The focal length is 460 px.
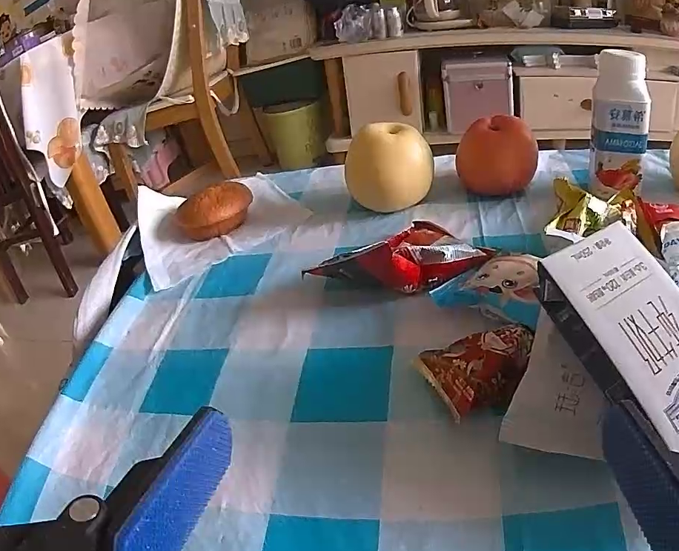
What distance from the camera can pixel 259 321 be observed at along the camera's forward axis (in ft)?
1.072

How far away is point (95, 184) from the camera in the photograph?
132.0 centimetres

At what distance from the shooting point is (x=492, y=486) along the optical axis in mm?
191

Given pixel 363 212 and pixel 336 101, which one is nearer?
pixel 363 212

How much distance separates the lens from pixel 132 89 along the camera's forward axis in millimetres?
1328

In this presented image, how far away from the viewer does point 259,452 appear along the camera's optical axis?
237mm

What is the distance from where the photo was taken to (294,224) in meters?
0.429

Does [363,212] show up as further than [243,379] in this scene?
Yes

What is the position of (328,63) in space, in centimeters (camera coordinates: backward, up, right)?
(-139.4, 69.6, -5.7)

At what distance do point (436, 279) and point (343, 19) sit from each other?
1.256 meters

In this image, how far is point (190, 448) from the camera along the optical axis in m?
0.097

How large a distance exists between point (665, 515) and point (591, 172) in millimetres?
361

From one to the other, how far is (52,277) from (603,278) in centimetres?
183.2

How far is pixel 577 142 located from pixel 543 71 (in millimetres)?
290

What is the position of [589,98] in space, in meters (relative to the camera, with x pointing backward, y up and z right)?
(-1.226, 0.584, 0.780)

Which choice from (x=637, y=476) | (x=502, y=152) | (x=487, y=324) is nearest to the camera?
(x=637, y=476)

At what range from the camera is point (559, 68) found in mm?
1240

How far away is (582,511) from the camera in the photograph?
0.166 m

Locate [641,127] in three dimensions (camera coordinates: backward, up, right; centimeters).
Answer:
(-30.1, 12.6, 24.3)

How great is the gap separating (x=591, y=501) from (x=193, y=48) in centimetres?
142.2

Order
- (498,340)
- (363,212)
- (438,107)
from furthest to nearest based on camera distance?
(438,107)
(363,212)
(498,340)

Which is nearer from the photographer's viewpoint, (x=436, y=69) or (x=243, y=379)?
(x=243, y=379)

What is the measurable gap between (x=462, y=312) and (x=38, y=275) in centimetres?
183.5
